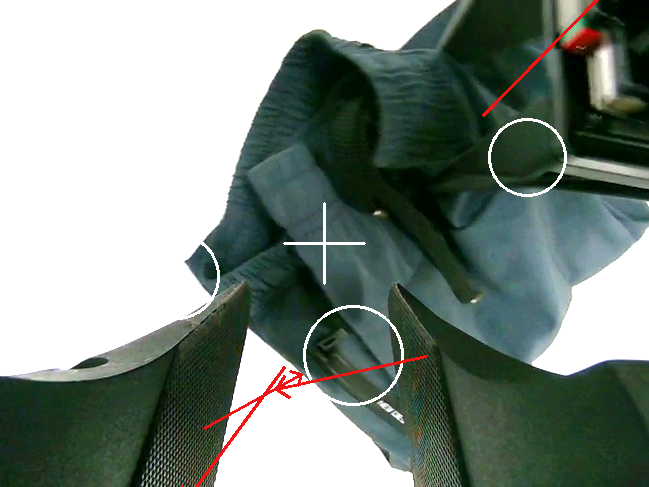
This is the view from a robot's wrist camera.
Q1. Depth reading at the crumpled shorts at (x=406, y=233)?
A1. approx. 22.1 centimetres

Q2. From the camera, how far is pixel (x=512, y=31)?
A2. approx. 17.3 centimetres

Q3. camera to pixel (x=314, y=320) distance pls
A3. approx. 21.6 centimetres

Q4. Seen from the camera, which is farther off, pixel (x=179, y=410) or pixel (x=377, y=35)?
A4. pixel (x=377, y=35)

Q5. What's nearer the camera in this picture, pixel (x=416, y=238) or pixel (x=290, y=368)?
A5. pixel (x=416, y=238)

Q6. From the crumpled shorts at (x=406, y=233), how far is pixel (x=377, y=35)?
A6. approx. 11.7 centimetres

